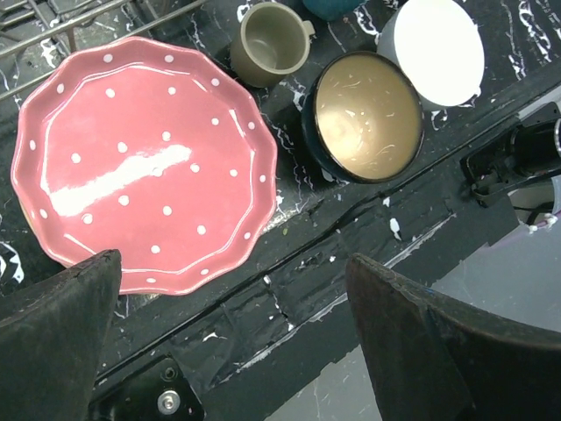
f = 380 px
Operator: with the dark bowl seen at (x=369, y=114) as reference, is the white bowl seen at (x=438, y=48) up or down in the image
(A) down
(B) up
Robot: (B) up
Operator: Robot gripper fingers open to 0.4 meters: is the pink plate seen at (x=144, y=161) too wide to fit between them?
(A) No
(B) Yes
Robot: (A) No
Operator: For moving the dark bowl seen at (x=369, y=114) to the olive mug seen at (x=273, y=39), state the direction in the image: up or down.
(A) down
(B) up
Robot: (B) up
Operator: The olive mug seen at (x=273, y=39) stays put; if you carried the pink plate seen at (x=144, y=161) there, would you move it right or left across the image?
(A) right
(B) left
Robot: (A) right
